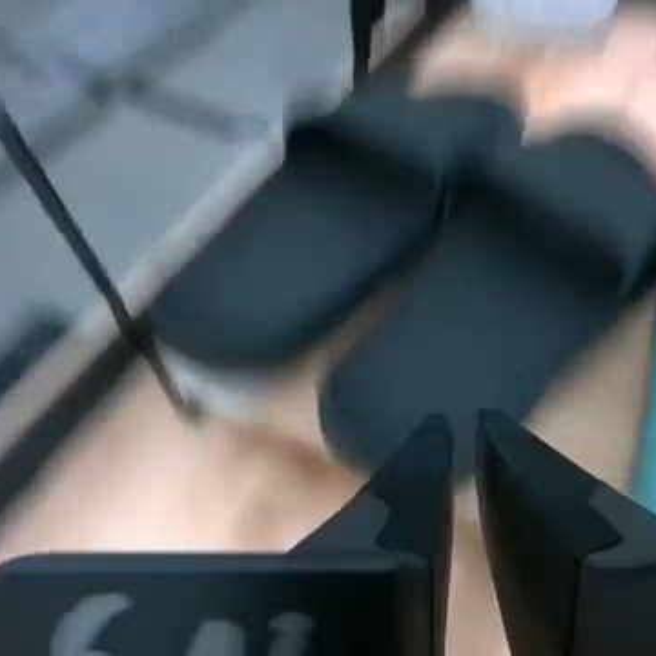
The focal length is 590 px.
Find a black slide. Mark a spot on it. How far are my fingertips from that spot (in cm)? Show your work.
Where the fingertips would meet: pixel (459, 437), depth ≈ 11.0 cm
Black slide: pixel (547, 256), depth ≈ 26.4 cm
Forward = object depth − fingertip depth = 26.4 − 11.0 = 15.4 cm
Right of the fingertips ≈ 5.4 cm
Down from the fingertips ≈ -5.4 cm
Total distance = √(forward² + right² + down²) = √(15.4² + 5.4² + (-5.4)²) = 17.2 cm
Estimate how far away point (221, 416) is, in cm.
29.9
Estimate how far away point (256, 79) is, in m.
1.88
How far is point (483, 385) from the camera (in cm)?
22.4
